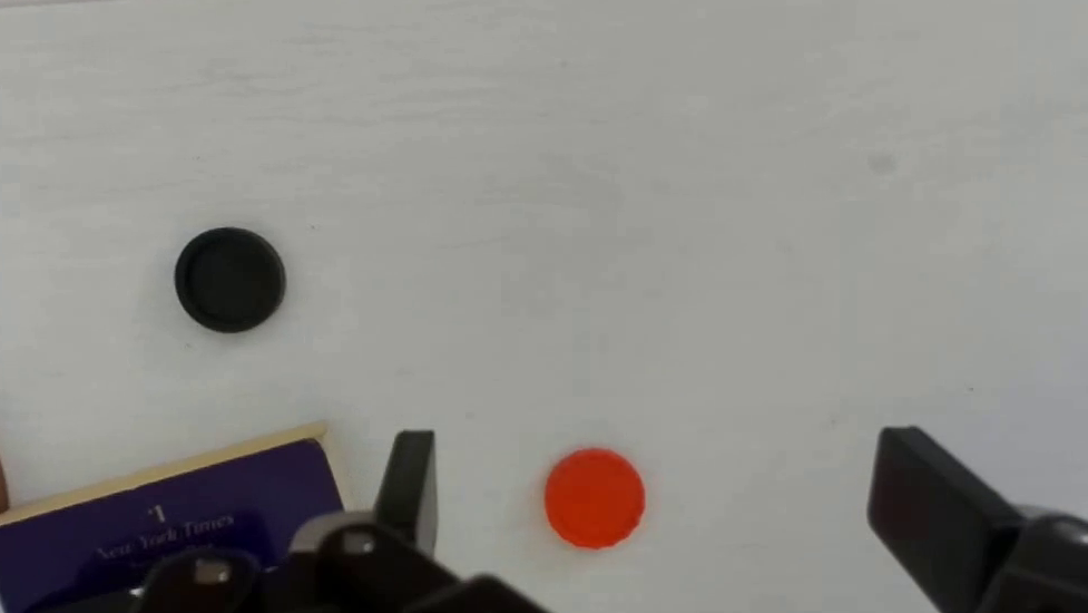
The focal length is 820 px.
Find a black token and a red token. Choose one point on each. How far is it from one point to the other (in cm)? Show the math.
Black token: at (231, 281), depth ≈ 24.8 cm
Red token: at (596, 498), depth ≈ 26.0 cm
Gap in the image plane ≈ 13.1 cm
Depth gap = 26.0 - 24.8 = 1.2 cm
Total distance = sqrt(gap in the image plane^2 + depth gap^2) = sqrt(13.1^2 + 1.2^2) = 13.2 cm
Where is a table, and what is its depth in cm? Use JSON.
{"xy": [746, 231], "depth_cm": 25.3}
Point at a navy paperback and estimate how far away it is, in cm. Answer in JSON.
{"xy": [166, 518], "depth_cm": 23.0}
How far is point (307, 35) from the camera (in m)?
0.243
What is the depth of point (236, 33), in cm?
24.3
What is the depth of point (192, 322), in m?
0.253
